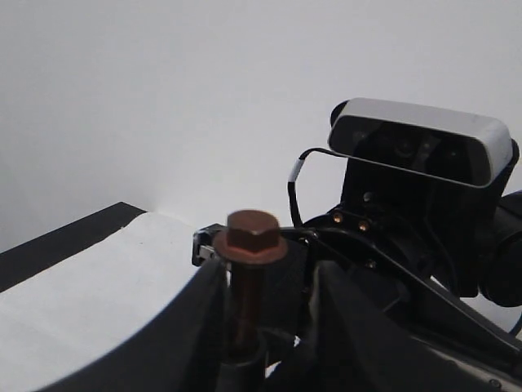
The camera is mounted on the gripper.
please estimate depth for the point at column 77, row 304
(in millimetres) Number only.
530

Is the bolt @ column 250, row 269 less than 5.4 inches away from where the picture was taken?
yes

